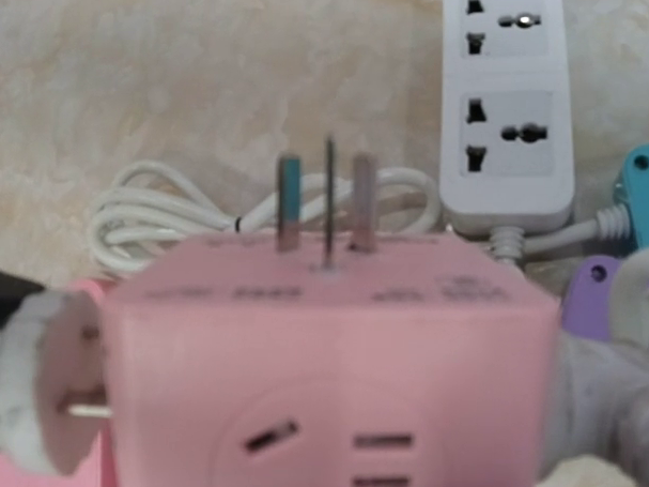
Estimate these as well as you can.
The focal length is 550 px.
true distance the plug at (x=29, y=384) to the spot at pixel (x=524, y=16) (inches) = 8
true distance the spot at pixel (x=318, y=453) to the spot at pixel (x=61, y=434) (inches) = 2
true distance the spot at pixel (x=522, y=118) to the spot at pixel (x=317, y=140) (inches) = 4
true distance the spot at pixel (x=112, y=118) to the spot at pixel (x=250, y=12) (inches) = 4
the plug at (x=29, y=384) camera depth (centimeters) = 8
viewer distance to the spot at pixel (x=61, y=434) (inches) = 3
